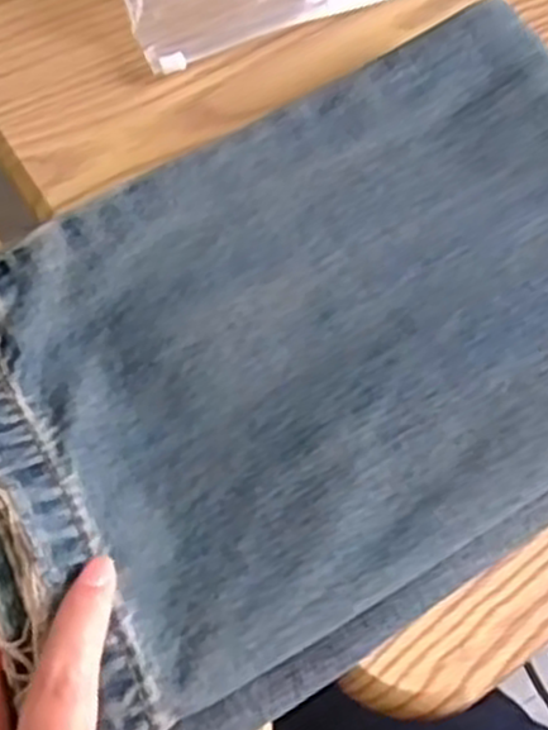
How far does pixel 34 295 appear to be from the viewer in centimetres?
37.7

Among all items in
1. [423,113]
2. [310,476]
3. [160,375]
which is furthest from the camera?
[423,113]

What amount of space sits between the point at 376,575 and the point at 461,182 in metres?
0.19

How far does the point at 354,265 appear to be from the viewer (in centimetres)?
40.2

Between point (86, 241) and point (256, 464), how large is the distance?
12.0cm

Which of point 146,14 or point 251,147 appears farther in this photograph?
point 146,14

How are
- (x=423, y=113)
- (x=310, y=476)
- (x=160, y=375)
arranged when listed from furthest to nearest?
(x=423, y=113)
(x=160, y=375)
(x=310, y=476)

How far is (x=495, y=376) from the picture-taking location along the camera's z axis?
14.11 inches

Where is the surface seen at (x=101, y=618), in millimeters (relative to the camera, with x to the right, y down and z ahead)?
(-52, 75, 299)

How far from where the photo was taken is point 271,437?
1.153 feet

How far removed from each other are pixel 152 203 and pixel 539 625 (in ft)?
0.73

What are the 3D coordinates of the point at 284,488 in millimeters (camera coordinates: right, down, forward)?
(4, 42, 338)

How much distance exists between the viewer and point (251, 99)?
462mm

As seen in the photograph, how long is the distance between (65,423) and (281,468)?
0.268 ft

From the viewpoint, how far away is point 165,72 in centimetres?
45.1

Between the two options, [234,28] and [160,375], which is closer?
[160,375]

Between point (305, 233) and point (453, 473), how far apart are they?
0.13 m

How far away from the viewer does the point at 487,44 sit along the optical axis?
0.44 metres

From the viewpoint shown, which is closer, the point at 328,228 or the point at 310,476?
the point at 310,476

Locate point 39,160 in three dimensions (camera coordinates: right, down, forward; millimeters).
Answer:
(-107, -94, 432)

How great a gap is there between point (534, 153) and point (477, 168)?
0.03 meters

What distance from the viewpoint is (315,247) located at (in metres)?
0.41

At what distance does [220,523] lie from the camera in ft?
1.10
